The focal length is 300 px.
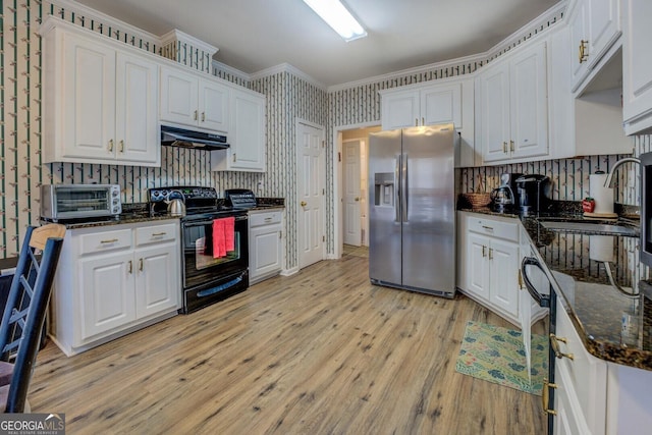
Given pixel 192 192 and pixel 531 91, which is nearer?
pixel 531 91

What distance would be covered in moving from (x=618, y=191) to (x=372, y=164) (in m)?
2.08

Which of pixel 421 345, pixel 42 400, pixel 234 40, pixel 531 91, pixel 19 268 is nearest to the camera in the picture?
pixel 19 268

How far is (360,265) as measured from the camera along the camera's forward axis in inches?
180

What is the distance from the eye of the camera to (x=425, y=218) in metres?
3.16

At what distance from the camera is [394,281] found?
134 inches

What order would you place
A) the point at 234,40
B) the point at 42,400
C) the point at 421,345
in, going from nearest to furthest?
the point at 42,400
the point at 421,345
the point at 234,40

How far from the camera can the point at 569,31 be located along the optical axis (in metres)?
2.22

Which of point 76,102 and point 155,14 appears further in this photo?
point 155,14

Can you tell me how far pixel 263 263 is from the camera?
145 inches

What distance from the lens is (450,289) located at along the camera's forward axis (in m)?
3.07

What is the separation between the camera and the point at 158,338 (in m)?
2.31

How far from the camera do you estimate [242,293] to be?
10.8 feet

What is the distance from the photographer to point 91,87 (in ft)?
7.66

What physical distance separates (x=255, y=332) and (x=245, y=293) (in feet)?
3.09

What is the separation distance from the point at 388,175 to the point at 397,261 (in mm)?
950

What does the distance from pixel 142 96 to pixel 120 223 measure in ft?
3.93

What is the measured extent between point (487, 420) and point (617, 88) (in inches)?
89.4

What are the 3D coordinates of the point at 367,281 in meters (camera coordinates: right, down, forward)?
(0.51, 0.79, 3.72)

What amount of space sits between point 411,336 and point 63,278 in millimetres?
2538

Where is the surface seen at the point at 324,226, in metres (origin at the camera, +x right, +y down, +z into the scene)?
(-0.02, 0.15, 4.91)

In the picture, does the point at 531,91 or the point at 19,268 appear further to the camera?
the point at 531,91

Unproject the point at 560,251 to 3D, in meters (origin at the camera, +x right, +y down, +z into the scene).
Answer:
(0.83, 0.12, 1.07)
